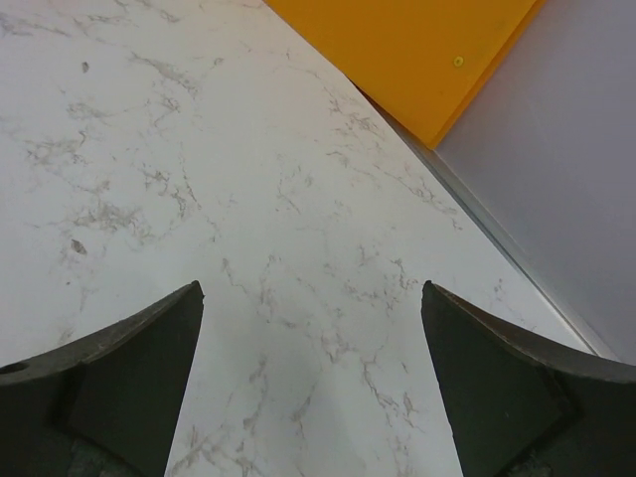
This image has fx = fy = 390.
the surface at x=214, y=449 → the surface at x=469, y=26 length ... 34 centimeters
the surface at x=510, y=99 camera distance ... 34 centimeters
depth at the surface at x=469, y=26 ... 30 centimeters
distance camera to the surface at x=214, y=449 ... 20 centimeters
